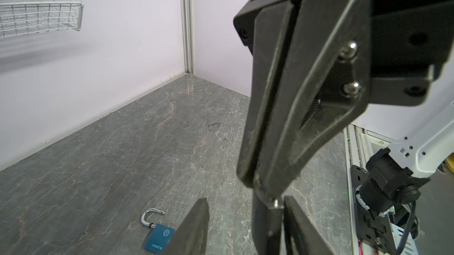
Required end-effector translation to the padlock?
=> left 142 mm, down 226 mm, forward 112 mm
